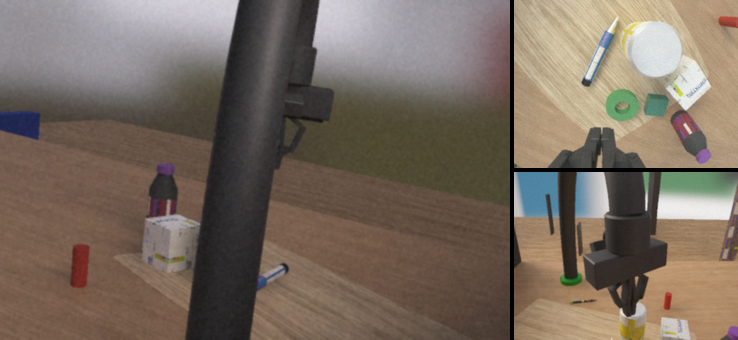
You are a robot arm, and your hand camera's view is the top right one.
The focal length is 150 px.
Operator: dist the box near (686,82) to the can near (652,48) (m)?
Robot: 0.114m
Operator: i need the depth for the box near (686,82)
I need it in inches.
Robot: 9.2in
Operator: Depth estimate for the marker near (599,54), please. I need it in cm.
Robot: 25.1cm
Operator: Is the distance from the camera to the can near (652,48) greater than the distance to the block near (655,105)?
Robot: nope
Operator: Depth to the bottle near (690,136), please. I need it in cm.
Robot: 26.5cm
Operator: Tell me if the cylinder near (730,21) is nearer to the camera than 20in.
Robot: yep
